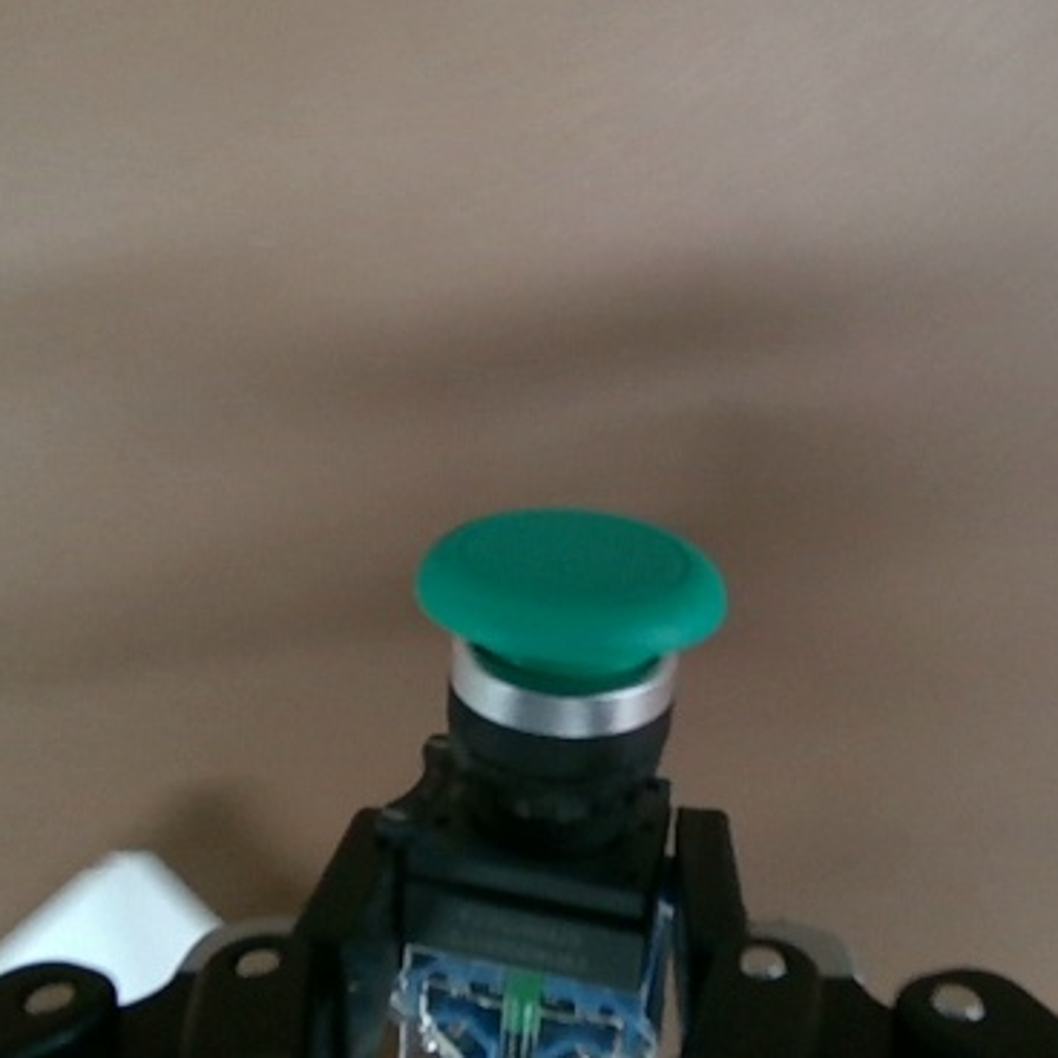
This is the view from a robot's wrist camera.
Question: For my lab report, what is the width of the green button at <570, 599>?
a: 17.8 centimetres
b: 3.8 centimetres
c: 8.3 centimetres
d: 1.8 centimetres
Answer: b: 3.8 centimetres

